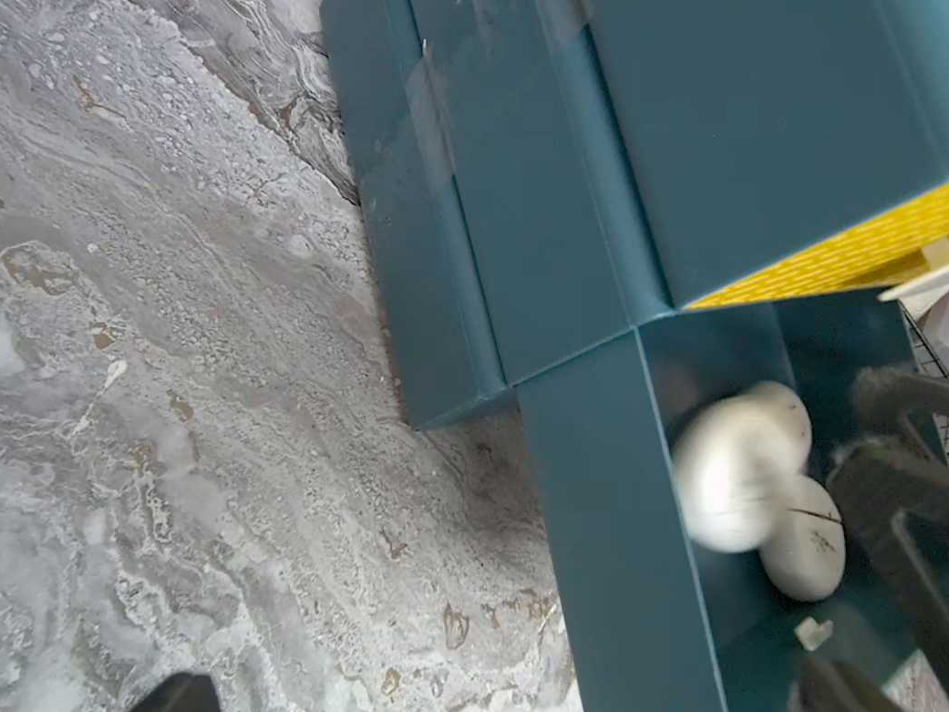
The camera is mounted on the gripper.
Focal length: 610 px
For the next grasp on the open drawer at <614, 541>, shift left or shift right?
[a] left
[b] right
b
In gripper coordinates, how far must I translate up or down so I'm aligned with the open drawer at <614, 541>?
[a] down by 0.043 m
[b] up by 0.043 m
a
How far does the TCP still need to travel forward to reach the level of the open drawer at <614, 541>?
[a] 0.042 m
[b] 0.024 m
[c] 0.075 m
c
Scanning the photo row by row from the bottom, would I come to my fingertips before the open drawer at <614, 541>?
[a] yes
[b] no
a
